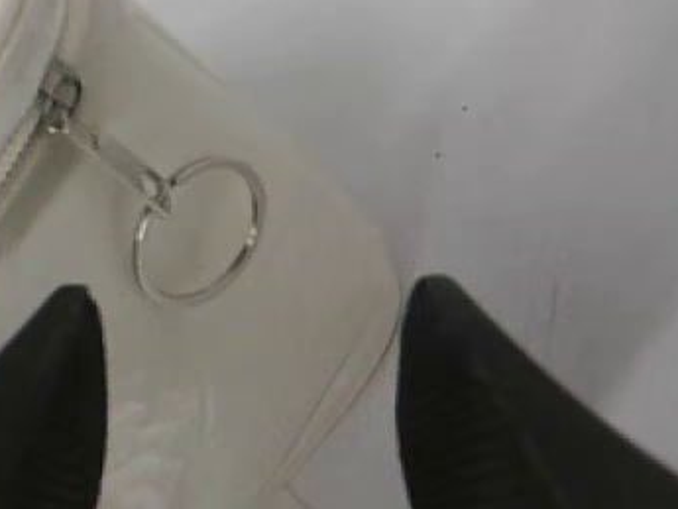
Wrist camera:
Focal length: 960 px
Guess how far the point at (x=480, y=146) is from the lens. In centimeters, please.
roughly 27.8 centimeters

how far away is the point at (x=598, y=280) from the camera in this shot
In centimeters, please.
roughly 24.9 centimeters

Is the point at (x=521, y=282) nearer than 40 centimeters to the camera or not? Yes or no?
yes

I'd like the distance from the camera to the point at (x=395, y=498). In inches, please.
roughly 9.9 inches

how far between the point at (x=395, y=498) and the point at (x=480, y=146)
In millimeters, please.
roughly 99 millimeters

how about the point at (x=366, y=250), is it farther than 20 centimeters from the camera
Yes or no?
yes

